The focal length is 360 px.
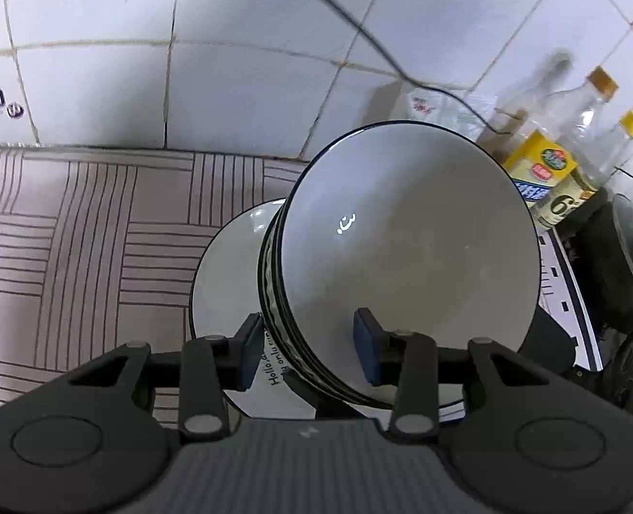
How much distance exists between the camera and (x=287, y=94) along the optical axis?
0.324 metres

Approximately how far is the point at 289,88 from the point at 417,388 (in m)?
0.311

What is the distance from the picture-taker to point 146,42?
238 mm

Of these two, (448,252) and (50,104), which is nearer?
(448,252)

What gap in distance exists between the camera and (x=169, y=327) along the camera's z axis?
27.3 cm

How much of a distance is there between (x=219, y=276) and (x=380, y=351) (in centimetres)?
18.1

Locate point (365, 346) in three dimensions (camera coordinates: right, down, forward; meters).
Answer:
(0.016, 0.030, 0.117)

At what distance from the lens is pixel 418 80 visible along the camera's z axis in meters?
0.324

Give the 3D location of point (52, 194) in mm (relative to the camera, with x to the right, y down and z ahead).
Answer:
(-256, -58, 278)

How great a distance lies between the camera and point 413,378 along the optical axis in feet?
0.259

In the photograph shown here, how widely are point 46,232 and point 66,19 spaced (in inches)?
7.51

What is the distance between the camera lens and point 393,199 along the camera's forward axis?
0.584ft

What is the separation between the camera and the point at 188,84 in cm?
29.0

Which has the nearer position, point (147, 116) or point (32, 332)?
point (32, 332)

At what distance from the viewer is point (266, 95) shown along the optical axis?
12.59 inches

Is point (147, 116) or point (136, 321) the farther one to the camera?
point (147, 116)

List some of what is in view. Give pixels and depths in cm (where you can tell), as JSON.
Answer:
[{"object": "white plate", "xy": [226, 276], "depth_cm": 26.4}, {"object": "cable", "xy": [376, 44]}]

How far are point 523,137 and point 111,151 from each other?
47.1cm
